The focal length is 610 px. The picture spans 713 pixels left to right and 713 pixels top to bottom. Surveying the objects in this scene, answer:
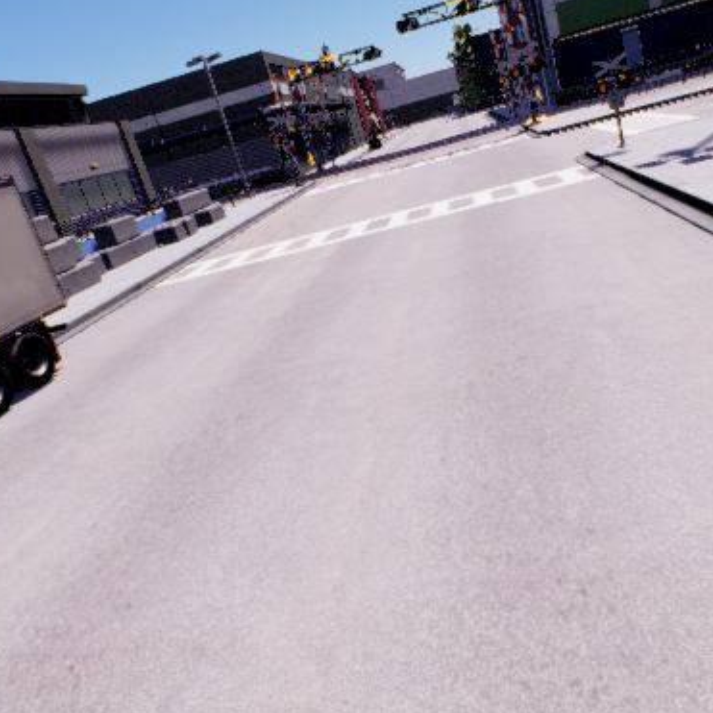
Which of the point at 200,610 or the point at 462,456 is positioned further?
the point at 462,456

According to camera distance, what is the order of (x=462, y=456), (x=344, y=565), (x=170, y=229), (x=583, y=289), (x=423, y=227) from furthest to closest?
(x=170, y=229) > (x=423, y=227) > (x=583, y=289) > (x=462, y=456) > (x=344, y=565)

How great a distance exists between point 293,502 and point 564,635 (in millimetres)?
2964

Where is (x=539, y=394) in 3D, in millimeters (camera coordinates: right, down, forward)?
(1973, 389, 6521)

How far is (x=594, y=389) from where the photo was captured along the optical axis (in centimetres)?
627

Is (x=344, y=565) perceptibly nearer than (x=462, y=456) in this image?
Yes

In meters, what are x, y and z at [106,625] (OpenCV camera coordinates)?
(-1.95, 2.10, 5.34)

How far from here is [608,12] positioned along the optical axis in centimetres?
4489

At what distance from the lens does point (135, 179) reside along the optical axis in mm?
33880

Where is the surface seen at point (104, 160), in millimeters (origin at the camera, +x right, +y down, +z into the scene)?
(-12662, -10087, 31497)

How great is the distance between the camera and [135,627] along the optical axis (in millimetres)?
5194

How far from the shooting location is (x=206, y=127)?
172 feet

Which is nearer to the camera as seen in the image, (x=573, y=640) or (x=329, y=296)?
(x=573, y=640)

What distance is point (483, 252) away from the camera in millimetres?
12671

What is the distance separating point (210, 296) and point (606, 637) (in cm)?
1421

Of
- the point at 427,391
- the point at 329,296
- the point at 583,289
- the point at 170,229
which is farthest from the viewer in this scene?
the point at 170,229

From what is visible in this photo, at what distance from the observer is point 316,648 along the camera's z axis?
438 cm

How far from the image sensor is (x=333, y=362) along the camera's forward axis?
30.5ft

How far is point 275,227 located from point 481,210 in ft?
39.2

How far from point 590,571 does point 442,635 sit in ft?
3.50

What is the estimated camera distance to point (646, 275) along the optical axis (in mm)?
8723

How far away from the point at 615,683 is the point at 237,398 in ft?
21.4

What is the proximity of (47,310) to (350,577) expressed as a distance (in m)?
10.6
